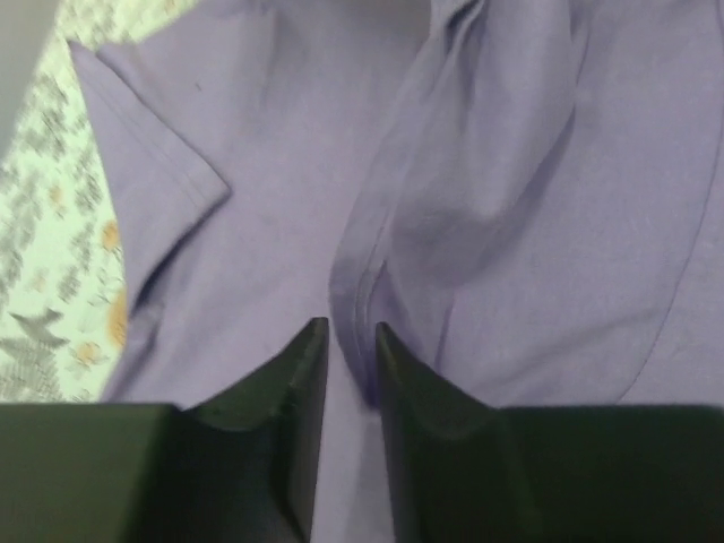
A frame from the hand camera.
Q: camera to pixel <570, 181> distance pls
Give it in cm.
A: 18.4
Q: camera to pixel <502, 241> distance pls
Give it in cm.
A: 18.1
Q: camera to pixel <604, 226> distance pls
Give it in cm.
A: 17.6
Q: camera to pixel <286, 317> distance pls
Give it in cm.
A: 21.9
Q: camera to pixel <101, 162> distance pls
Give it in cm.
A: 28.4
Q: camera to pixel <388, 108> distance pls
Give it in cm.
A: 22.1
